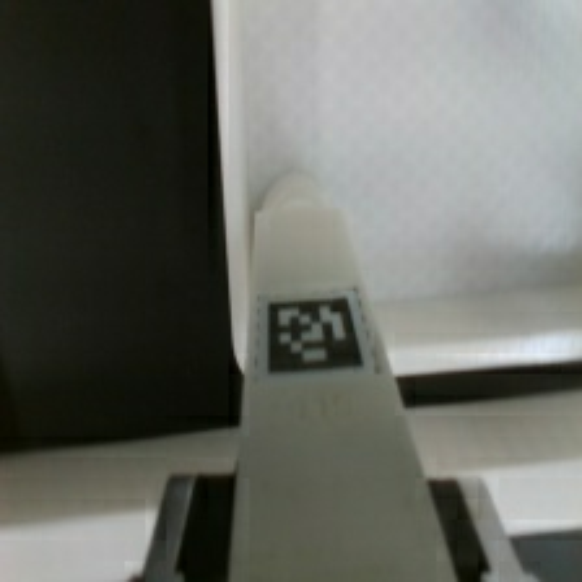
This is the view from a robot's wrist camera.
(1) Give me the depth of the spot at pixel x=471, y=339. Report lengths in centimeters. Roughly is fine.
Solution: approximately 16 centimeters
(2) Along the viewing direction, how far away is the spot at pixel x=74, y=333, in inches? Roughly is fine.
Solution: approximately 7 inches
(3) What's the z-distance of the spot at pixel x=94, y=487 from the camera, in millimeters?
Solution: approximately 178 millimeters
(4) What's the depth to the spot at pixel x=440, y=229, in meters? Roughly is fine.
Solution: approximately 0.18 meters
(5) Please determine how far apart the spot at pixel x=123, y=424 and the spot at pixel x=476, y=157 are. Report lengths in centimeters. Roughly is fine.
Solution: approximately 17 centimeters
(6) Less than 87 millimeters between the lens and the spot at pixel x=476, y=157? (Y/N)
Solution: N
